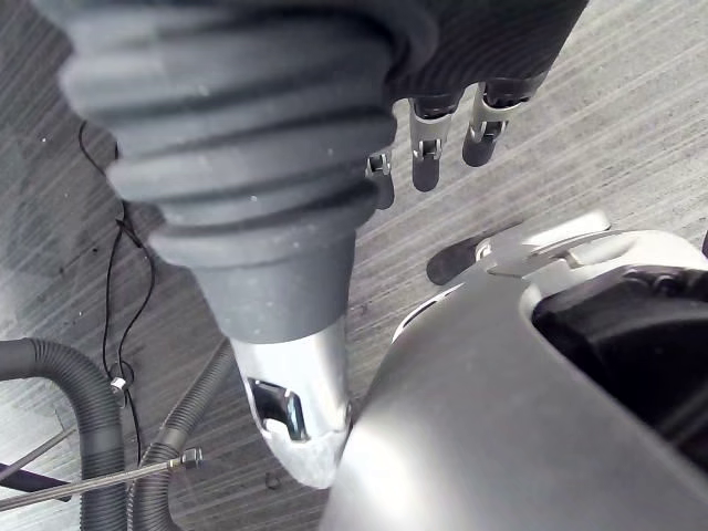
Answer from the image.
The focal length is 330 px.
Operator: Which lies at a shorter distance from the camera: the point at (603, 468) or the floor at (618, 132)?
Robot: The point at (603, 468)
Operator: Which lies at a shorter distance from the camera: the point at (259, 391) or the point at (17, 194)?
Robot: The point at (259, 391)
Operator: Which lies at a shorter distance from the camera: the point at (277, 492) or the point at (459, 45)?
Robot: The point at (459, 45)
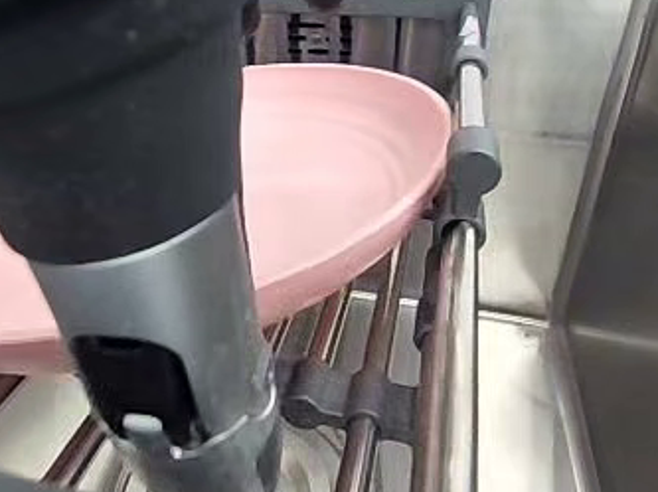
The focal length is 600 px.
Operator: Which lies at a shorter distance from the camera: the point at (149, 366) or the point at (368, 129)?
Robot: The point at (149, 366)
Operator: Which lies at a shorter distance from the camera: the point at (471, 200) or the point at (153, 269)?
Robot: The point at (153, 269)
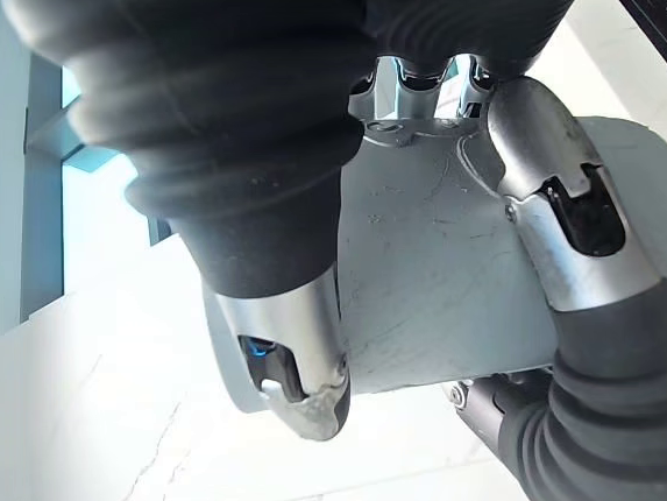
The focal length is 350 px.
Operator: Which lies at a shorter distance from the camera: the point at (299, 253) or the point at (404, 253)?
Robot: The point at (299, 253)
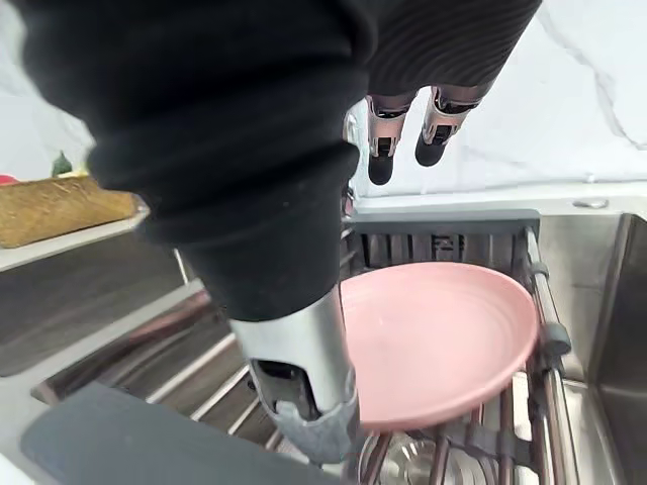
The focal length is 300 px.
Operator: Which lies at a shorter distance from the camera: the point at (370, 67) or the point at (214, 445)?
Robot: The point at (370, 67)
